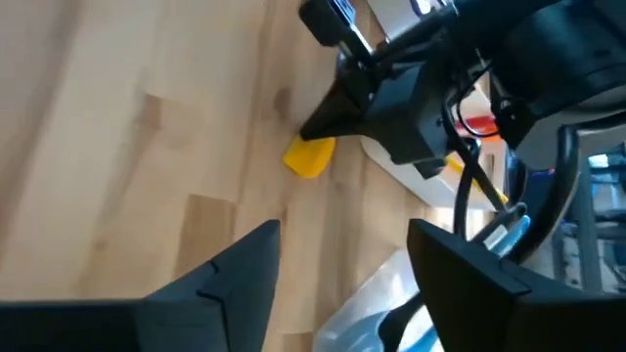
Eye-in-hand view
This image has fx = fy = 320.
In this image, is the yellow blade less than 20 inches from the tips of the fingers? (yes/no)

yes

